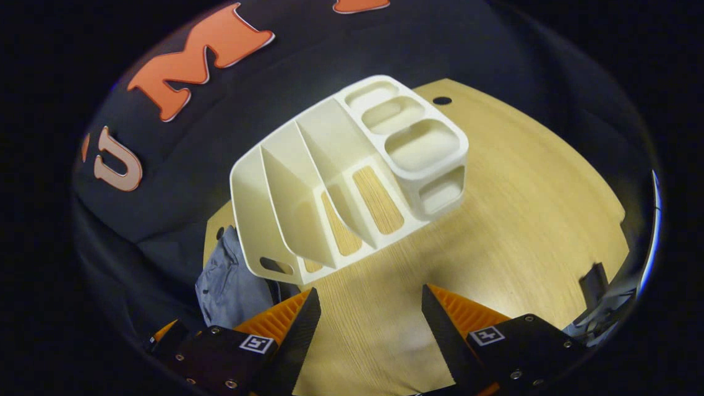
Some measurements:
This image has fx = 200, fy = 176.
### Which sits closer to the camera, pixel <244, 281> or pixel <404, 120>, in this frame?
pixel <404, 120>

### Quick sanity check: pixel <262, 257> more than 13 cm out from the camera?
yes

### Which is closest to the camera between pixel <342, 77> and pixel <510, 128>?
pixel <510, 128>

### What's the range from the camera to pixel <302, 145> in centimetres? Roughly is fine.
~37 cm

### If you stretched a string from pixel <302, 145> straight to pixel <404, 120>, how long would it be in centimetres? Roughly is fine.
~22 cm

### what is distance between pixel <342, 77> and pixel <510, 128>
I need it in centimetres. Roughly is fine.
~44 cm

